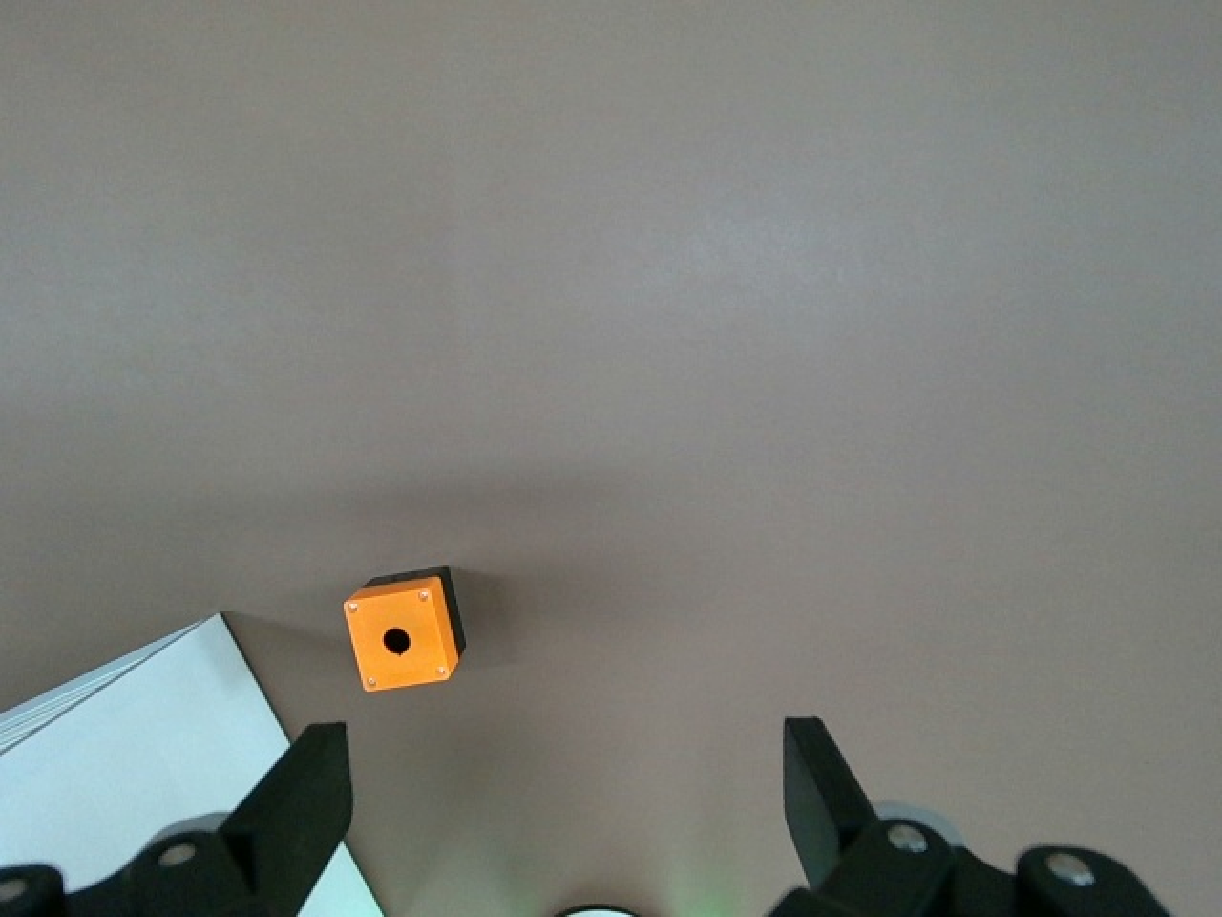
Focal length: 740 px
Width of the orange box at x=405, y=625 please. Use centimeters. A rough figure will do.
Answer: 9 cm
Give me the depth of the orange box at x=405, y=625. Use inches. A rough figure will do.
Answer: 23 in
